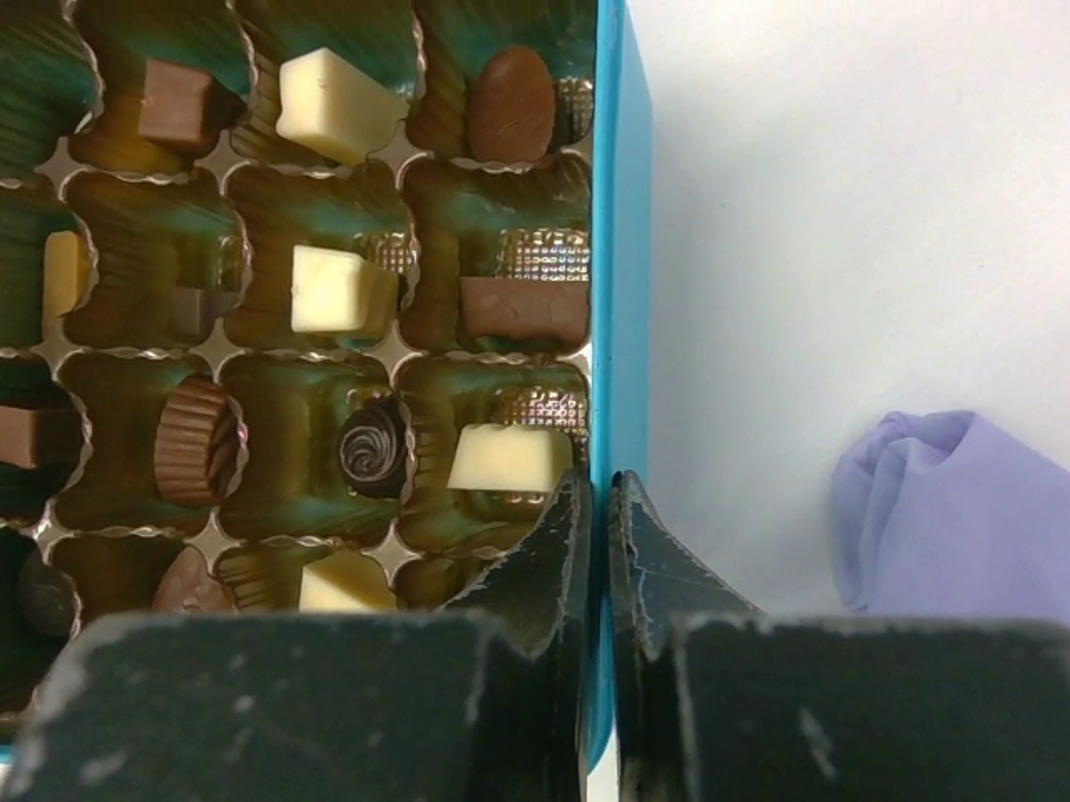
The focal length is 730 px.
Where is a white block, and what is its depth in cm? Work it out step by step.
Pixel: (340, 112)
Opposite edges: (310, 148), (355, 69)
Size in the image = √((355 - 310)² + (148 - 69)²) = 91 px
True size ≈ 2.2 cm
Distance from the camera = focal length × true size / size in the image = 730 × 2.2 / 91 = 17.6 cm
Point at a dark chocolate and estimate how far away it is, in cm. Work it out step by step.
Pixel: (512, 308)
Opposite edges: (522, 338), (525, 279)
Size in the image = √((525 - 522)² + (338 - 279)²) = 59 px
True size ≈ 1.4 cm
Distance from the camera = focal length × true size / size in the image = 730 × 1.4 / 59 = 17.3 cm
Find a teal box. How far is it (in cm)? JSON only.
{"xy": [35, 166], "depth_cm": 17.6}
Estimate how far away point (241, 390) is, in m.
0.177
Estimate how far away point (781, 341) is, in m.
0.232
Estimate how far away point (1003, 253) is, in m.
0.235
